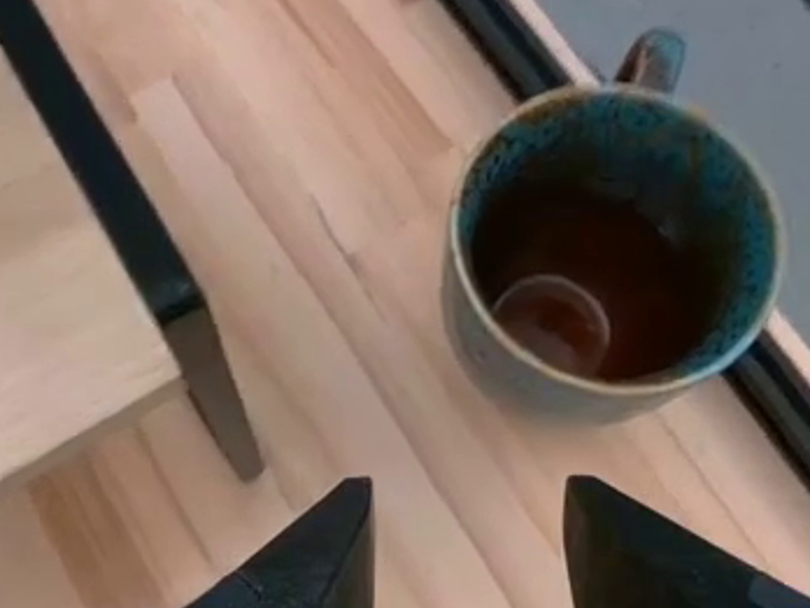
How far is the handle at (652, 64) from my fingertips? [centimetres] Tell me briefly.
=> 20.1 centimeters.
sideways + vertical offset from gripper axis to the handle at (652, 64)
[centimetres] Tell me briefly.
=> It's 7.1 centimeters to the right and 6.5 centimeters up.
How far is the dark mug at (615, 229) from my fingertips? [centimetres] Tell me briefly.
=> 20.3 centimeters.
